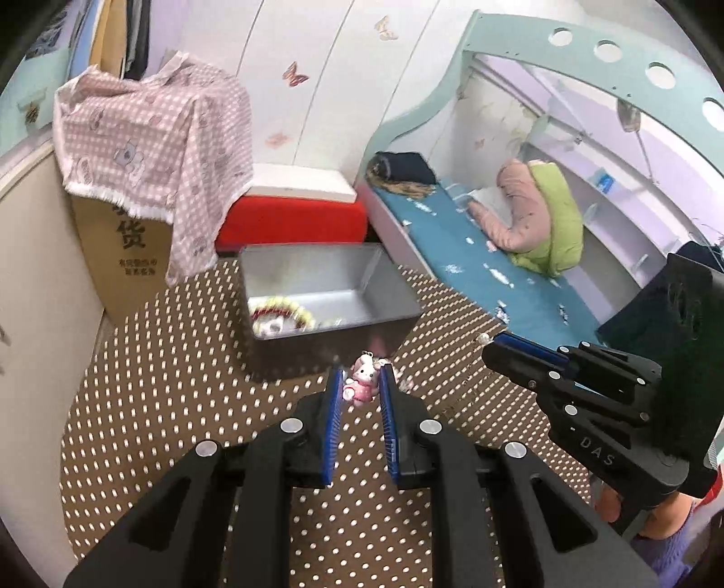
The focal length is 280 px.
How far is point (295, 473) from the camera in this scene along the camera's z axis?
0.212 ft

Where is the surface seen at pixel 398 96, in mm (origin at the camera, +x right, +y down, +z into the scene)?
(192, -1121, 1202)

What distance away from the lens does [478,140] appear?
152.7 centimetres

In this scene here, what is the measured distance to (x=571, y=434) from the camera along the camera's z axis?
0.09 m

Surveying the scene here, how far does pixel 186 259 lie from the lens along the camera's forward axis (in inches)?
23.10

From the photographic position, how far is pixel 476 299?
3.105ft

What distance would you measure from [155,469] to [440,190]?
188.3 centimetres

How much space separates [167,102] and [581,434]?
2.667 ft

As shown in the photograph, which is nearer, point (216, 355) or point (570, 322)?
point (216, 355)

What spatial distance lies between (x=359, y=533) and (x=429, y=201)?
154.2 cm

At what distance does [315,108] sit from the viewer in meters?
1.15

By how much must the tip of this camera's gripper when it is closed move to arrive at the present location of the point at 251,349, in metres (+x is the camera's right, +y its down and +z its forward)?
(-0.080, -0.002, 0.058)

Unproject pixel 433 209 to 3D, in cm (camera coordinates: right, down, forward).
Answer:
(37.1, -50.1, 139.8)

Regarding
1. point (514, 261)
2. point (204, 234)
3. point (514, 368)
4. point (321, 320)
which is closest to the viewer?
point (514, 368)

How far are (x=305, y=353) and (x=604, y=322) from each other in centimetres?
187.1

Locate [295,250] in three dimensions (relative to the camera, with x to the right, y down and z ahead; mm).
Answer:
(-61, -48, 246)

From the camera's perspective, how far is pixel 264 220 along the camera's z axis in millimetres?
1163

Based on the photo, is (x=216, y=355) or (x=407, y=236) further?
(x=407, y=236)

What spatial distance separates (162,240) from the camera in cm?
66.8

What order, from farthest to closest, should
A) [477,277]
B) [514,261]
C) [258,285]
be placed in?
[514,261] → [477,277] → [258,285]

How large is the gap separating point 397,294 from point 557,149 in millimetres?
2058

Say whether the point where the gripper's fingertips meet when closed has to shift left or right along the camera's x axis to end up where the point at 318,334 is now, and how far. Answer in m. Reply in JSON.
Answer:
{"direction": "left", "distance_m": 0.030}

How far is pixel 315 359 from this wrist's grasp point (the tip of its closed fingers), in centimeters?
9.7

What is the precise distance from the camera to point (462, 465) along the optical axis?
0.06 metres

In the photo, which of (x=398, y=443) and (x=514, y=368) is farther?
(x=514, y=368)

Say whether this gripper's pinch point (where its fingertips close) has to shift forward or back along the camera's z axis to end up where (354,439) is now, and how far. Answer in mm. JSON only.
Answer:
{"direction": "forward", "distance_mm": 79}
